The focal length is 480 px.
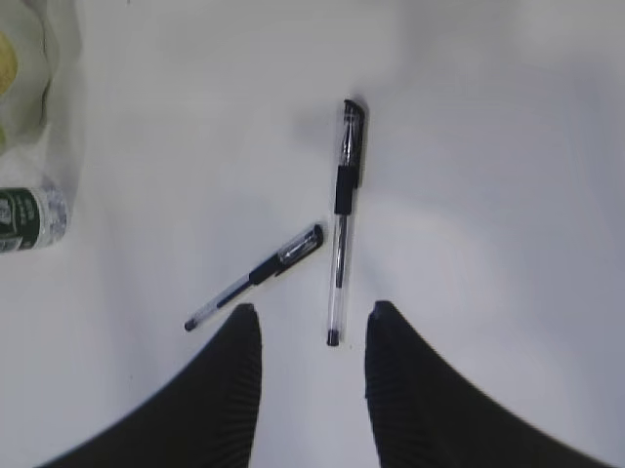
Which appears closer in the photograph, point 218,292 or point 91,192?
point 218,292

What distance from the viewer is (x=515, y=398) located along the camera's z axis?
24.8 centimetres

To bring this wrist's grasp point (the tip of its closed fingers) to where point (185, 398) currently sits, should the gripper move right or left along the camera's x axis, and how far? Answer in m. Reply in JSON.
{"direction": "left", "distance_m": 0.019}

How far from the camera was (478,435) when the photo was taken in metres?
0.066

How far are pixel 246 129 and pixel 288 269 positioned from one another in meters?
0.102

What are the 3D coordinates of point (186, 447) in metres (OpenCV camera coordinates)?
(-0.017, 0.031, 0.064)

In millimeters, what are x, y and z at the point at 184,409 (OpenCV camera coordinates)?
(-20, 30, 74)

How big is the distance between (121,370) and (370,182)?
12.14 inches

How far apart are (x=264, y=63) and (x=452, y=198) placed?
0.157 meters

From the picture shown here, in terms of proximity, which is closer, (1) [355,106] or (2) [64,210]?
(1) [355,106]

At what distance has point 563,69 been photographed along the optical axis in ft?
0.739

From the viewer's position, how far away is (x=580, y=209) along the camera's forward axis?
225 mm

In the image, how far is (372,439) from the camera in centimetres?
29.6

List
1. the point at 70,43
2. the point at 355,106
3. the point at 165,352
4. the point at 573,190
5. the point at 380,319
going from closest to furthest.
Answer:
the point at 380,319, the point at 573,190, the point at 355,106, the point at 165,352, the point at 70,43

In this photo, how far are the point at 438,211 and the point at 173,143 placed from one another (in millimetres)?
220

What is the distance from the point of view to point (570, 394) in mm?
233

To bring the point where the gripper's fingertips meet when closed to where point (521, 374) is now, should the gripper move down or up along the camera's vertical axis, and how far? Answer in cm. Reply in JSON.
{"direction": "down", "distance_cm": 5.6}

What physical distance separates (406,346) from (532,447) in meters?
0.032

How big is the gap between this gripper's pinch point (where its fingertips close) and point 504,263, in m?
0.159

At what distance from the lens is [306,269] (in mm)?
313

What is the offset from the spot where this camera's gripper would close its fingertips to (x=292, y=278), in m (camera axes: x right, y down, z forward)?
(-0.014, 0.017, 0.199)

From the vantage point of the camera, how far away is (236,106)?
1.112ft

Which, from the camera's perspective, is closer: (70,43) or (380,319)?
(380,319)

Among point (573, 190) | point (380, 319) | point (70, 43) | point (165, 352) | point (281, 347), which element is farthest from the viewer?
point (70, 43)

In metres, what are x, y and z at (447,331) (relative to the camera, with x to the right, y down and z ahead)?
(0.073, 0.064, 0.265)

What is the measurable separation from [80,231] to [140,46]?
189 mm

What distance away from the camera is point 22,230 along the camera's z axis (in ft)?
1.427
